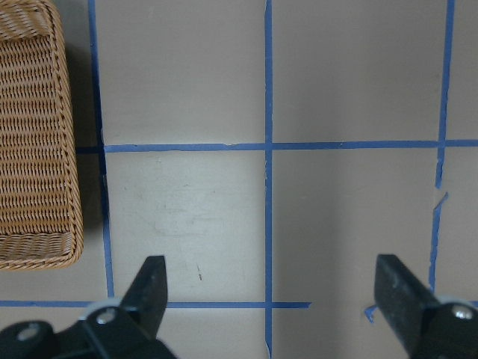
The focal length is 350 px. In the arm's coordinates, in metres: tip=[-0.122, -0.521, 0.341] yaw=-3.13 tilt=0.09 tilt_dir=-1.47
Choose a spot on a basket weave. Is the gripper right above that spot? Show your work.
Basket weave: at (40, 209)
Where the gripper would land: (260, 178)
Offset right in the picture ≈ -0.308 m
Offset up in the picture ≈ -0.037 m
Picture right, in the arm's axes = (cos(yaw), sin(yaw)) = (cos(-3.13), sin(-3.13)) = (-1.000, -0.012)
Picture up, in the arm's axes = (-sin(yaw), cos(yaw)) = (0.012, -1.000)
Move = offset right * picture right + offset up * picture up = -0.308 * (-1.000, -0.012) + (-0.037) * (0.012, -1.000) = (0.308, 0.041) m
New position = tip + move = (-0.122, -0.521) + (0.308, 0.041) = (0.186, -0.480) m
Length of the move = sqrt(0.308^2 + 0.041^2) = 0.311 m
Lined up (within 0.02 m)? 0.311 >= 0.02, so no
